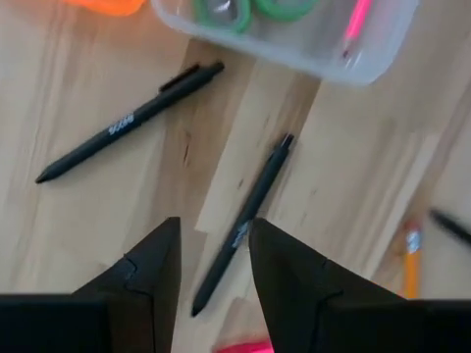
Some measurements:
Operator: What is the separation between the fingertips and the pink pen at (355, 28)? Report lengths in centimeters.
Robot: About 16.2 centimeters
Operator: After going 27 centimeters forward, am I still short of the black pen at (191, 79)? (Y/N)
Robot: N
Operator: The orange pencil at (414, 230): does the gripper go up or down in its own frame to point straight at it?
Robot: Down
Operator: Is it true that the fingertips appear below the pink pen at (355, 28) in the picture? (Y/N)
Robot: Y
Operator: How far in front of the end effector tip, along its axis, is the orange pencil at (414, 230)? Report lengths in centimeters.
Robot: About 9.5 centimeters
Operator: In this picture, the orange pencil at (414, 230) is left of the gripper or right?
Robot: Right
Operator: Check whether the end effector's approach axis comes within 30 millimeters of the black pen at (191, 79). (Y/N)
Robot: N
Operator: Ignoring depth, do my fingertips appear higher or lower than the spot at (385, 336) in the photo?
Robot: Higher
